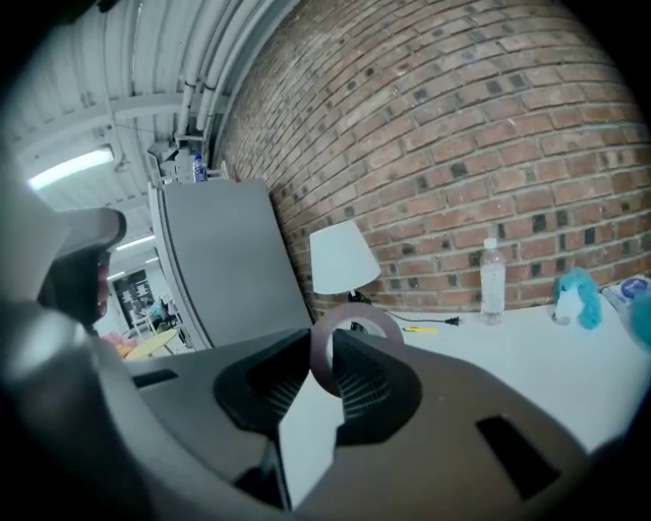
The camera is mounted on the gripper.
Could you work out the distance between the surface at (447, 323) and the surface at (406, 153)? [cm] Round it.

approx. 50 cm

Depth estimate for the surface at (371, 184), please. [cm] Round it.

approx. 46 cm

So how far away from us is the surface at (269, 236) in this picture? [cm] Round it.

approx. 73 cm

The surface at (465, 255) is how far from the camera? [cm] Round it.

approx. 33 cm

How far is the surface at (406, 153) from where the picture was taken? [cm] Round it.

approx. 36 cm

